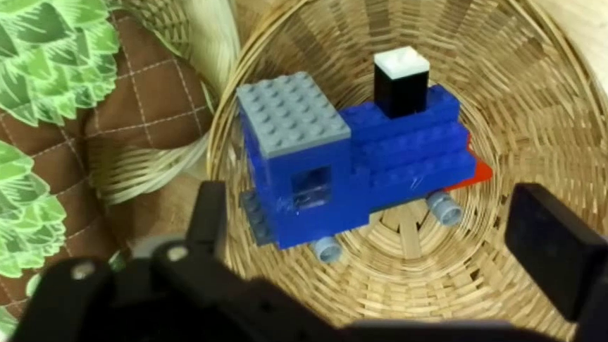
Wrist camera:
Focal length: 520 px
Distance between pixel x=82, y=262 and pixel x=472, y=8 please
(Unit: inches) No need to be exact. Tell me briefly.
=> Somewhere around 7 inches.
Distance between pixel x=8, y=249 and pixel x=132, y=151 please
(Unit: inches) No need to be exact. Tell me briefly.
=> Somewhere around 3 inches.
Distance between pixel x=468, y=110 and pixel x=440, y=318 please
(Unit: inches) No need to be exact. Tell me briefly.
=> Somewhere around 5 inches.
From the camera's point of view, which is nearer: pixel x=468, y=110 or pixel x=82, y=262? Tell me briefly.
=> pixel x=82, y=262
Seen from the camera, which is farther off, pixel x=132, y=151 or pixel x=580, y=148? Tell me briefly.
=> Pixel x=132, y=151 is the more distant one.
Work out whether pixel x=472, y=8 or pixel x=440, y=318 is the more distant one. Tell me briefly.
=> Pixel x=440, y=318 is further away.
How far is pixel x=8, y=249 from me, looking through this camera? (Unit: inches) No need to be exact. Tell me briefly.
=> Pixel x=8, y=249 sits about 10 inches away.
